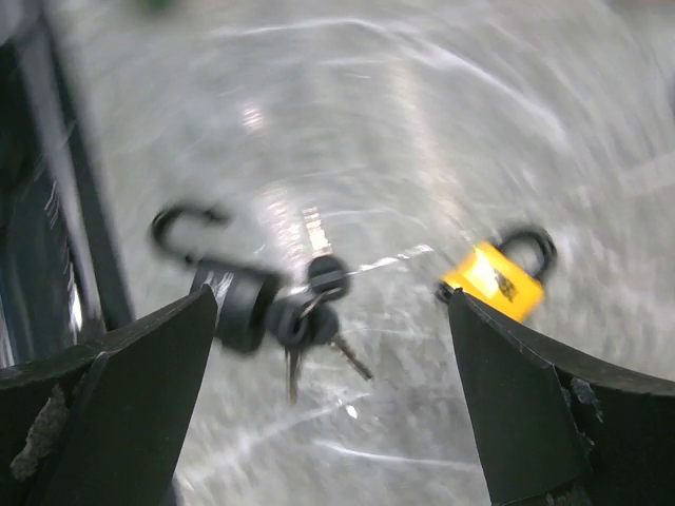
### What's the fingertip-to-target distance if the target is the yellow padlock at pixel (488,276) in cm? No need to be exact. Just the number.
12

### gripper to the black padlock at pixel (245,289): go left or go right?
left

